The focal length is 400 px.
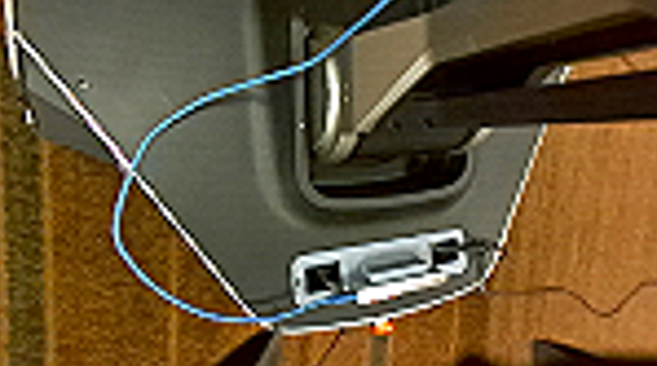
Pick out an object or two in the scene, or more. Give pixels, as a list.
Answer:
- looping blue cable [116, 227]

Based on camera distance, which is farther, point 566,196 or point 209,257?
point 566,196

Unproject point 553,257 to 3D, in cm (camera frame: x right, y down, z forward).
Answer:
(62.9, 21.0, 110.6)

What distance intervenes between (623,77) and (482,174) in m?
0.356

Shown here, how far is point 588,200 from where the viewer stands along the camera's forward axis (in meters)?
1.134

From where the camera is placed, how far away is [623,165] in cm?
116.9

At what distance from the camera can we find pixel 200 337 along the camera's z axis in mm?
715

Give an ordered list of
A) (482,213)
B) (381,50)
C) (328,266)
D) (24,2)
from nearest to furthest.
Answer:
(381,50) < (24,2) < (328,266) < (482,213)

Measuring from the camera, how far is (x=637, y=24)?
0.591ft

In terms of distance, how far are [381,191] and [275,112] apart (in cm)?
14.3

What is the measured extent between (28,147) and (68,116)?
302mm

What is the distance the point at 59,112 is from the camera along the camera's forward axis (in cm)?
34.9

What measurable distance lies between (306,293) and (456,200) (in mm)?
211

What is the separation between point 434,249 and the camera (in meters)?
0.472

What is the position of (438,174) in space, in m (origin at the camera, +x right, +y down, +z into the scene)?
(0.131, -0.011, 0.472)

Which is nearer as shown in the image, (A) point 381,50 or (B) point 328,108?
(A) point 381,50

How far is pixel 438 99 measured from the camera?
0.897 ft

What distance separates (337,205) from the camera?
1.283 ft
